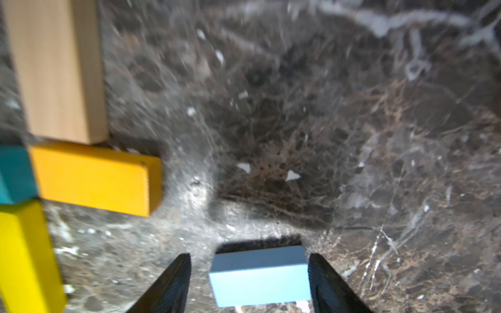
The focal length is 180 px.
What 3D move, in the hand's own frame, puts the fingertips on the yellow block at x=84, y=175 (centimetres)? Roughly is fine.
left 9, up 4, forward 1

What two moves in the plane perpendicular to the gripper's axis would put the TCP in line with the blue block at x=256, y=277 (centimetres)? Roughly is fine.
right 0, down 2

